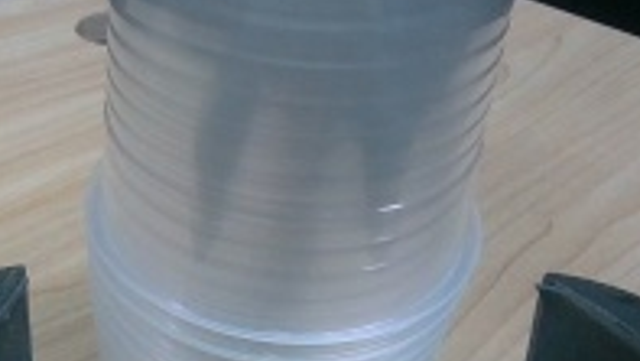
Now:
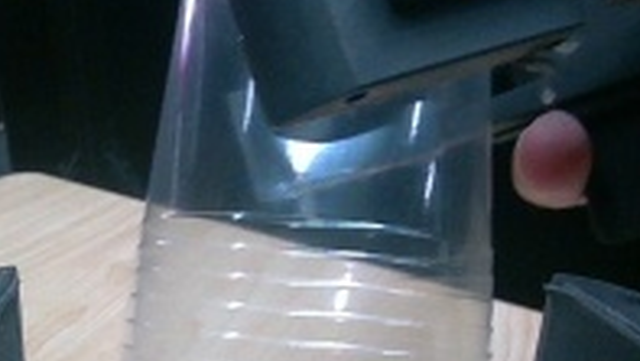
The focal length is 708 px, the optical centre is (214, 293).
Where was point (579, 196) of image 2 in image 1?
out of view
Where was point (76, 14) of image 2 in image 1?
out of view
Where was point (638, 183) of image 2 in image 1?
out of view
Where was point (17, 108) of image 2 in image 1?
out of view
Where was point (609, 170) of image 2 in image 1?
out of view
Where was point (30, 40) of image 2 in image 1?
out of view
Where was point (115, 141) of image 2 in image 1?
out of view
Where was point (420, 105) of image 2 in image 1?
out of view
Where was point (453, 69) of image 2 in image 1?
out of view
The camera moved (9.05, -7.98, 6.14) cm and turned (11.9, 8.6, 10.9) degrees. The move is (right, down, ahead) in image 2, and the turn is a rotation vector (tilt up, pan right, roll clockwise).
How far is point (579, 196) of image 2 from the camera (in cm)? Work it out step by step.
Same point in image 1: out of view, so can't triangulate
Depth by eye ≈ 13.3 cm
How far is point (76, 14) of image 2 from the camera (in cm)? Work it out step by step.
Same point in image 1: out of view, so can't triangulate
Depth by eye ≈ 130.4 cm
